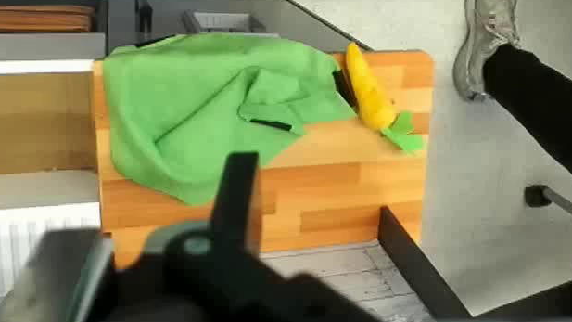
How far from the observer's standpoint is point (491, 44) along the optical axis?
4.106 feet

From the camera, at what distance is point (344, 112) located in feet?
2.42

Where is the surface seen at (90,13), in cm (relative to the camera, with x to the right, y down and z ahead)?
(-29.2, -22.2, 102.5)

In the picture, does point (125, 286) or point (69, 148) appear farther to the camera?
point (69, 148)

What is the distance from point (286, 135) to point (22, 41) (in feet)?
1.08

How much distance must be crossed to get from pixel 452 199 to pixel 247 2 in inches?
24.99

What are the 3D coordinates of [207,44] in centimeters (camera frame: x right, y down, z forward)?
(-8.6, -12.8, 74.1)

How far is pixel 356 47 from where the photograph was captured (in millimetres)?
722

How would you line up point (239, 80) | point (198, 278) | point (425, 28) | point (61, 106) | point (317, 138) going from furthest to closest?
1. point (425, 28)
2. point (61, 106)
3. point (317, 138)
4. point (239, 80)
5. point (198, 278)

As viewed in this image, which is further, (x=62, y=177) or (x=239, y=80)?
(x=62, y=177)

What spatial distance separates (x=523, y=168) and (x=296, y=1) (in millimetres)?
634

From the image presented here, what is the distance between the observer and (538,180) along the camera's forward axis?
1.49 metres

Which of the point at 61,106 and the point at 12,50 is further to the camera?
the point at 61,106

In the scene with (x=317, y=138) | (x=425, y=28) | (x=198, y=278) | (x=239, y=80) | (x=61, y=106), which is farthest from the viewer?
(x=425, y=28)

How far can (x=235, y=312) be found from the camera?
95 millimetres

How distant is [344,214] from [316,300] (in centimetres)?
71.4

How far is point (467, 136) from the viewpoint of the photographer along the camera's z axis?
1.41m

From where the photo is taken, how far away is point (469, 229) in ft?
4.90

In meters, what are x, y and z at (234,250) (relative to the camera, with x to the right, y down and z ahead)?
(-0.009, 0.015, 0.117)

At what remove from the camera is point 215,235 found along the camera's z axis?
0.12m

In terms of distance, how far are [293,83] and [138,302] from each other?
1.992ft

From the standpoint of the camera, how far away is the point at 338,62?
738 mm
